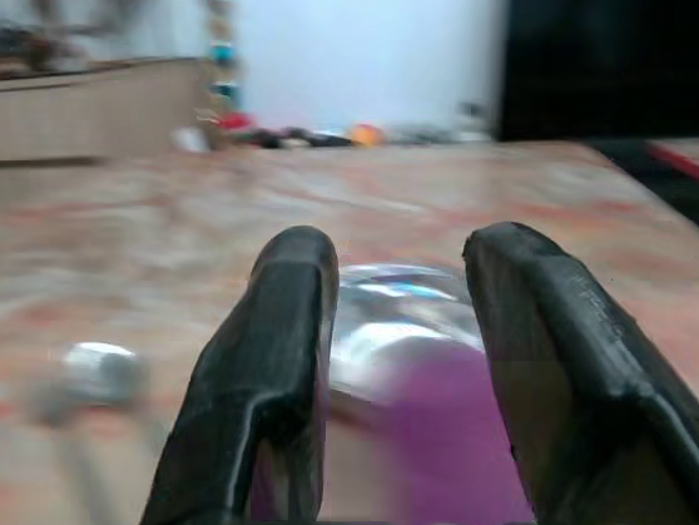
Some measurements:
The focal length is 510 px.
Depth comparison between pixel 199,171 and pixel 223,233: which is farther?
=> Pixel 199,171
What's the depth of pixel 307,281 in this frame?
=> 7.2 cm
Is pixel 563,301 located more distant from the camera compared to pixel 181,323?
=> No
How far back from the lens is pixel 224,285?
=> 41.6 cm
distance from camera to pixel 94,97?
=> 108.2 cm
